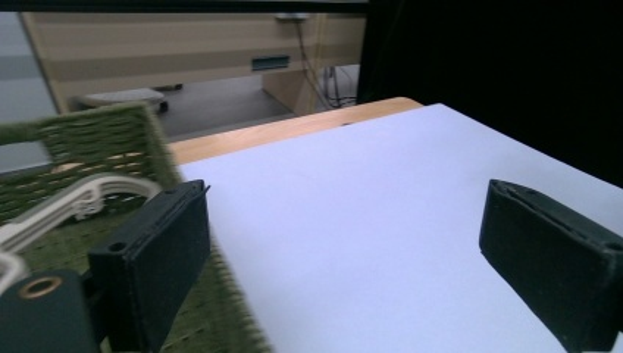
Relative to the camera, is the spot at <238, 41> farther off than the spot at <75, 36>? Reply YES or NO. Answer: YES.
How far do you reckon the spot at <584, 255> is from the spot at <113, 25>? Answer: About 145 centimetres, straight-line.
I want to know how far the spot at <526, 252> is from the camera. Answer: The depth is 8 centimetres.
In terms of depth, which comes first from the camera: the spot at <553, 271> or the spot at <113, 25>? Answer: the spot at <553, 271>
Say how far the spot at <75, 36> is from the spot at <238, 41>. Answer: It's about 61 centimetres.
Along the viewing direction, how far away is the spot at <584, 255>? Answer: About 6 centimetres.
please estimate depth for the spot at <172, 46> Answer: Estimated at 130 centimetres.
